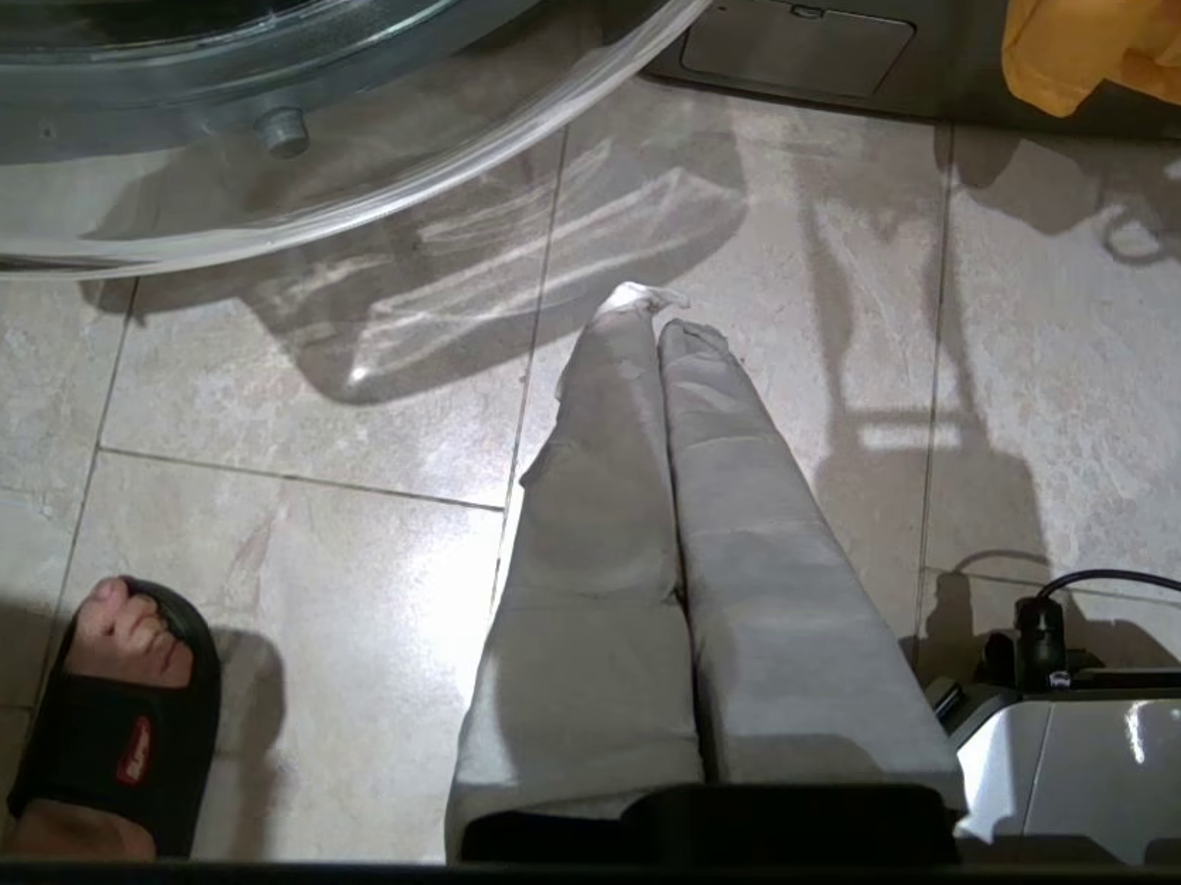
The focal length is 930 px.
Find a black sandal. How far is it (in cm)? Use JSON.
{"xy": [120, 745], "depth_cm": 64.7}
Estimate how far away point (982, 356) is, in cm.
77.0
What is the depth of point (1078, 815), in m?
0.467
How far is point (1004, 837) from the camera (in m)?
0.464
